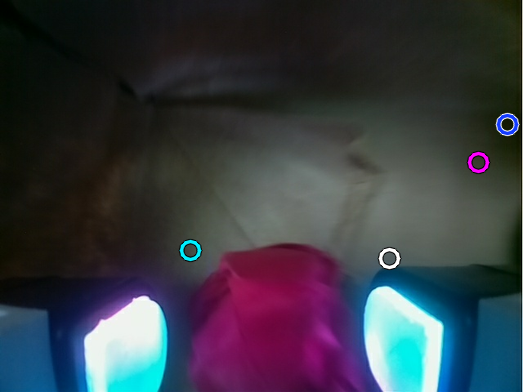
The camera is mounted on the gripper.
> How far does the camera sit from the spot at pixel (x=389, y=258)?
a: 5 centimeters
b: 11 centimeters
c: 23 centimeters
b
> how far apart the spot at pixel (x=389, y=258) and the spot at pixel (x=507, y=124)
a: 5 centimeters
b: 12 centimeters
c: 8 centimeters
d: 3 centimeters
c
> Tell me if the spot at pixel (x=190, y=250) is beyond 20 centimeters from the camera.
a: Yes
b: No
b
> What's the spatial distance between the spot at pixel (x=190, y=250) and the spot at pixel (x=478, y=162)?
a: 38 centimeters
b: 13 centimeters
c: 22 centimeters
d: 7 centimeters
b
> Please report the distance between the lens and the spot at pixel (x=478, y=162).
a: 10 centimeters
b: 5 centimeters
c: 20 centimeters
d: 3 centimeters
a
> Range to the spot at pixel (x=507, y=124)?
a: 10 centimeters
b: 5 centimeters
a
